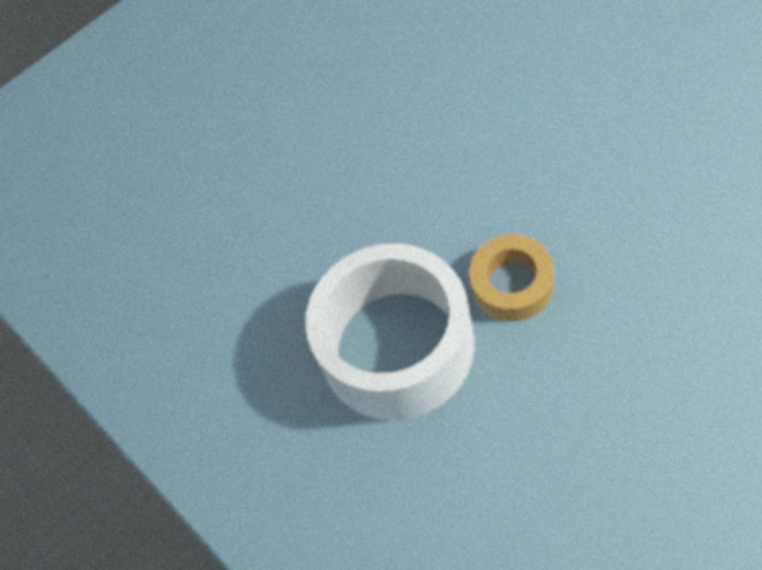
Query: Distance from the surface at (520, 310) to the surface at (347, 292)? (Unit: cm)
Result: 10.8
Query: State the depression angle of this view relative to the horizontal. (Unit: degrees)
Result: 61
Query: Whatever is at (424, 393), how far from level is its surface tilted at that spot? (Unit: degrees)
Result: 90
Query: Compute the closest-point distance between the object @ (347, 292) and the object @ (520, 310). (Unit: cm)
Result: 1.0
